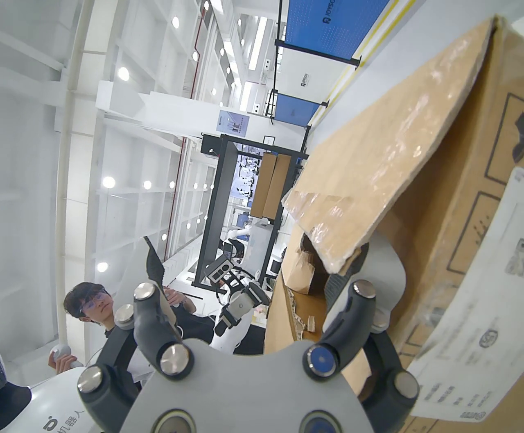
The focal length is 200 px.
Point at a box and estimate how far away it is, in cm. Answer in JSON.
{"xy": [268, 162], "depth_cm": 91.3}
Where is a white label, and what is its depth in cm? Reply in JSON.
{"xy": [464, 361], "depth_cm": 8.6}
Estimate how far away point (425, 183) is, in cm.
9.1
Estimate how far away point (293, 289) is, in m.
0.315
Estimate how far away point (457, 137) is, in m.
0.077
